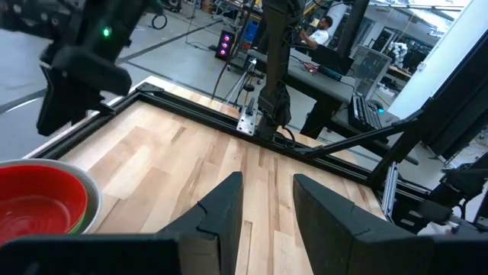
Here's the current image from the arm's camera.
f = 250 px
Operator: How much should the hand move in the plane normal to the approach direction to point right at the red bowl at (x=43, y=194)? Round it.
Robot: Left: 28 cm, down: 12 cm.
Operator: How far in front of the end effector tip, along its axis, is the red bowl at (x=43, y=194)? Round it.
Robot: 18 cm.
